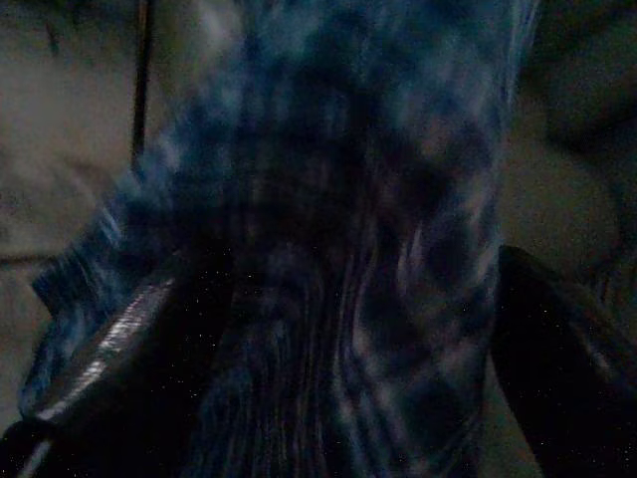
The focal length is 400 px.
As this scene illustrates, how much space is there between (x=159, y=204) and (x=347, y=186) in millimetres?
51

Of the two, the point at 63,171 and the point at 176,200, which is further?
the point at 63,171

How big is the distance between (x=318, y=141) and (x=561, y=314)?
0.212 feet

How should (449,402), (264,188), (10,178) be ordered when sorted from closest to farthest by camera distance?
1. (449,402)
2. (264,188)
3. (10,178)

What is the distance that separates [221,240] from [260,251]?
1.2 centimetres

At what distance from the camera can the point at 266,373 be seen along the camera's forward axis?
10.9cm

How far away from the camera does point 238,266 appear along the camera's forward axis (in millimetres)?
109

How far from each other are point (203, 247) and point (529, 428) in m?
0.077

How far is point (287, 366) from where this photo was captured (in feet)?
0.349

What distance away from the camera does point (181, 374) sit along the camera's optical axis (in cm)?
7.0

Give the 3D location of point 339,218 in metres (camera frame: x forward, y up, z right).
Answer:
(0.102, 0.004, 0.005)

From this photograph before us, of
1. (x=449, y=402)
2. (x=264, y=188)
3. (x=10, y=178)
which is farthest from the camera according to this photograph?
(x=10, y=178)

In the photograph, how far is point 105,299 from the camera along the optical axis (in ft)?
0.379

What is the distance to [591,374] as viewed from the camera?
6.4cm

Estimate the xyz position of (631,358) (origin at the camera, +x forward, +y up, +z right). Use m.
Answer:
(0.064, -0.020, 0.050)

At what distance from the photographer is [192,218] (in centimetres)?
10.8

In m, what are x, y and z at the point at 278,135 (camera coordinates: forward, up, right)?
(0.102, 0.025, -0.010)

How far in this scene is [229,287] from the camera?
103mm

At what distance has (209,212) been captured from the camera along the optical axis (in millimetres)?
108

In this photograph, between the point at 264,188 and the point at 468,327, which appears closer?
the point at 468,327

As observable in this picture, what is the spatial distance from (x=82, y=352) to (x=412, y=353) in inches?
2.26

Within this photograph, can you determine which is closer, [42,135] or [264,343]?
[264,343]
